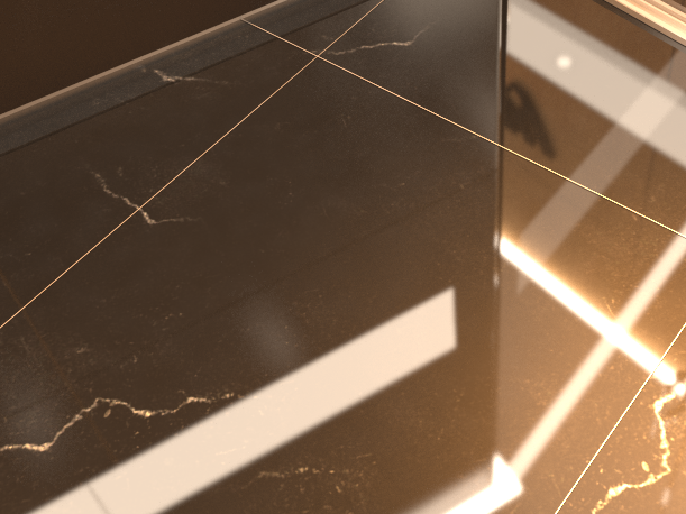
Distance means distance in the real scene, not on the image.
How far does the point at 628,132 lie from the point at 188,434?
1.05 metres

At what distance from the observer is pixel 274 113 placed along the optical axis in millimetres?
2143

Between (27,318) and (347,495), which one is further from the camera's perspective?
(27,318)

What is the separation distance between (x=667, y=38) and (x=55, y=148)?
1.36 metres

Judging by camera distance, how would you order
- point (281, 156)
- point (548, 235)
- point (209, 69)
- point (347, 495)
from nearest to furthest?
point (347, 495) → point (548, 235) → point (281, 156) → point (209, 69)

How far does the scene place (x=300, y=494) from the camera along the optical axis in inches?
63.4

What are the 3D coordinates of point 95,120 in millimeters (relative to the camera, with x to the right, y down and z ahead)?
(-539, -299, 2186)

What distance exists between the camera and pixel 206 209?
6.55ft

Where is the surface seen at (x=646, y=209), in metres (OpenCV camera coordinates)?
(0.58, -0.09, 1.88)

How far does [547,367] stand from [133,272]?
795mm

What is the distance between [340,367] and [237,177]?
1.67ft

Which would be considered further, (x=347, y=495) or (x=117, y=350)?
(x=117, y=350)

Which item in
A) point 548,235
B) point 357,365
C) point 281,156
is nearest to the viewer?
point 357,365

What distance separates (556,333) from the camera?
1735 mm

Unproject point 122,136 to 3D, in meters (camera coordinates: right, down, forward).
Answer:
(-0.47, -0.26, 2.15)

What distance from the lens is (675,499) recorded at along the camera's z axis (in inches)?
60.4

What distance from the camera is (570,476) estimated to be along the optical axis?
1577 mm

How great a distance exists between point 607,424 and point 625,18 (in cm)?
103

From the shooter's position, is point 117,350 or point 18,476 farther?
point 117,350

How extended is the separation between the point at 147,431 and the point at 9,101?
2.78 feet

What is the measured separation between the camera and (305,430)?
168 centimetres

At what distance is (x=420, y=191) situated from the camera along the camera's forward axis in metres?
1.97

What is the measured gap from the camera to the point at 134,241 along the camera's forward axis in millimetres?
1964
